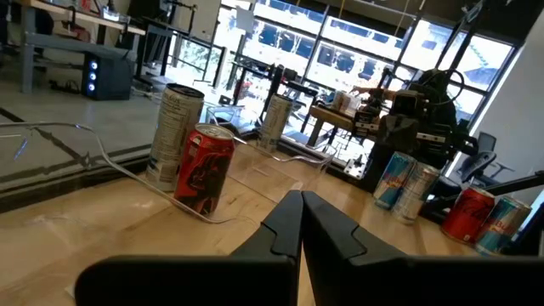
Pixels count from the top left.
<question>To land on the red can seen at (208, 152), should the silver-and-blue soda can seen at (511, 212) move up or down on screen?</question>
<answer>up</answer>
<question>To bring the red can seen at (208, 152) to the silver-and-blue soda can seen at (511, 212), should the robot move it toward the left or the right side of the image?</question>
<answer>right</answer>
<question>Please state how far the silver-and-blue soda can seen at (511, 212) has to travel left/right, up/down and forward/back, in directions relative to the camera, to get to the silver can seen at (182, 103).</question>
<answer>left: 64.4 cm, up: 19.5 cm, back: 22.3 cm</answer>
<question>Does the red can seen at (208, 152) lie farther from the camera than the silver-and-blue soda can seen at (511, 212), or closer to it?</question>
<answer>closer</answer>
